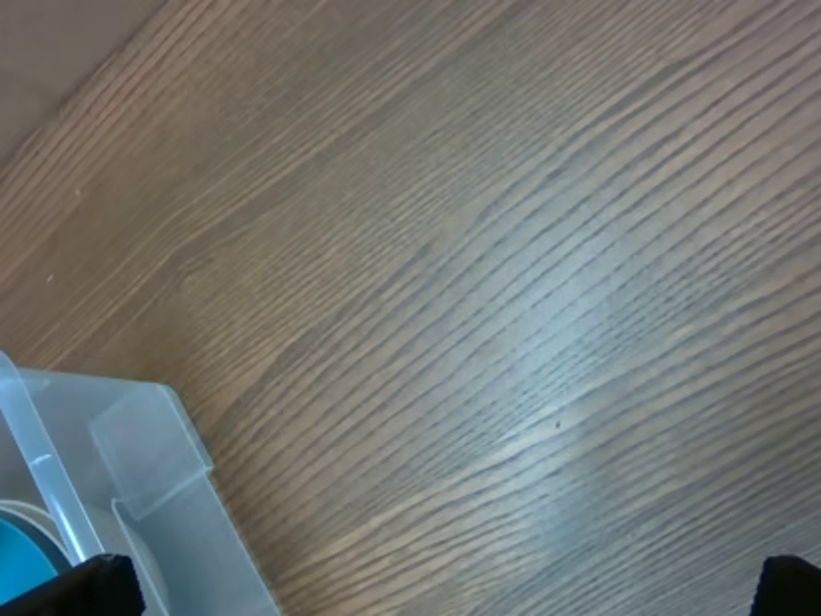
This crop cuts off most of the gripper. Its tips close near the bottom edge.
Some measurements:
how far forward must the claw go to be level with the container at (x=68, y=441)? In the gripper's forward direction, the gap from the tips to the container at (x=68, y=441) measures 0.210 meters.
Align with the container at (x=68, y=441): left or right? For alignment with the container at (x=68, y=441), the direction of travel is left.
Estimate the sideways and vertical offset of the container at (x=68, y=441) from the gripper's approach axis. The alignment correction needed for the container at (x=68, y=441) in gripper coordinates is 0.191 meters to the left and 0.106 meters down.
